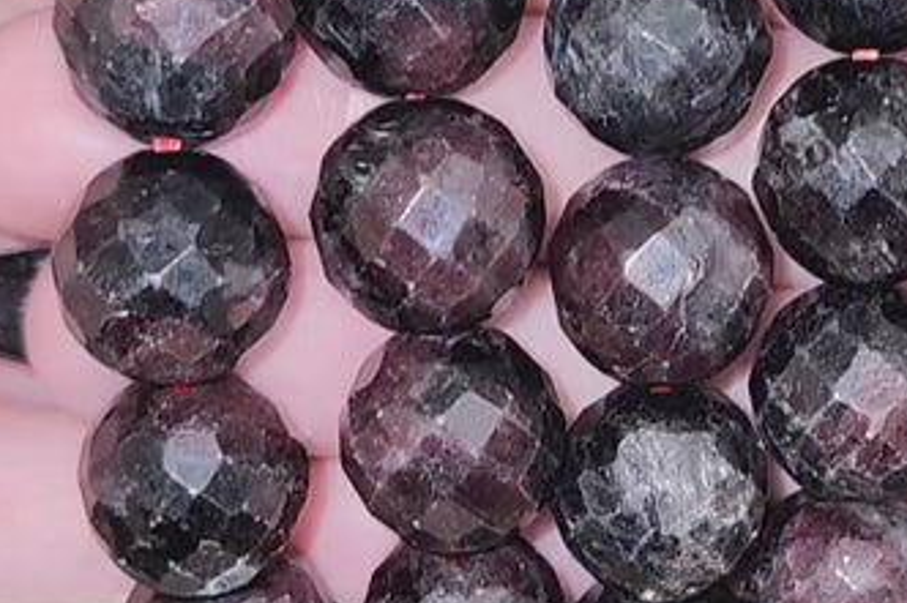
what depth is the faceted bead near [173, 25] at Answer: It's roughly 0.208 m from the lens.
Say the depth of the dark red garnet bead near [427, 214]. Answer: 0.206 m or so.
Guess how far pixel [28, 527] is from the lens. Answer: Looks like 0.232 m.
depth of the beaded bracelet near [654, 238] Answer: Close to 0.207 m.
